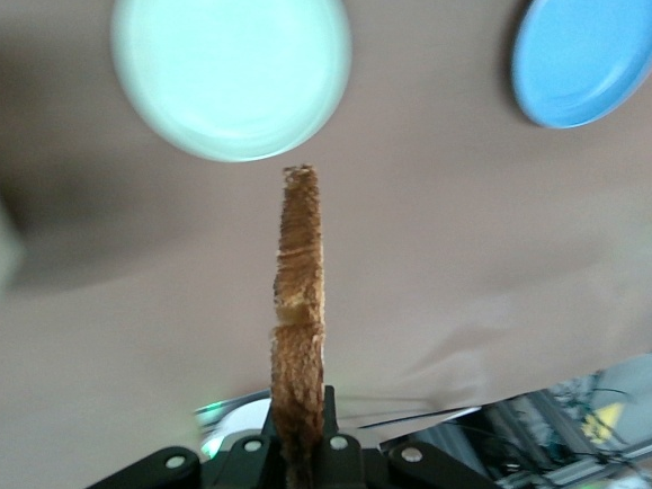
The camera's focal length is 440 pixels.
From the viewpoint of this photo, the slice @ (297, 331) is 12 cm away.
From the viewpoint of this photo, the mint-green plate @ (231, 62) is 42 cm away.
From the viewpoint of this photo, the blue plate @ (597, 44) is 51 cm away.
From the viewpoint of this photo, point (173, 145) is 45 cm away.
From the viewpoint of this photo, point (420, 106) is 50 cm away.
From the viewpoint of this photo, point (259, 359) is 65 cm away.
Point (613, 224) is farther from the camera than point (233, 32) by 30 cm.
